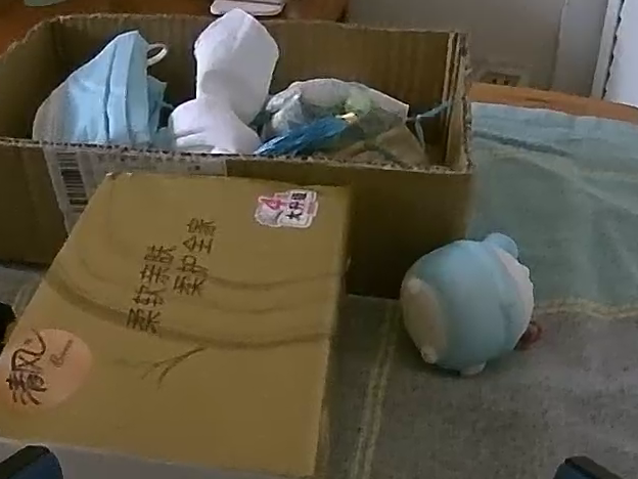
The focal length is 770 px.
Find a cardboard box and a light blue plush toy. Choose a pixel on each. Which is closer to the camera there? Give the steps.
Cardboard box: at (169, 354), depth ≈ 20.4 cm
Light blue plush toy: at (469, 294), depth ≈ 26.0 cm
Comparison: 20.4 < 26.0
Closer: cardboard box
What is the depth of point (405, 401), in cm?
26.7
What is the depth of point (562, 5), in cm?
93.0
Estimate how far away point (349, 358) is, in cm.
28.4
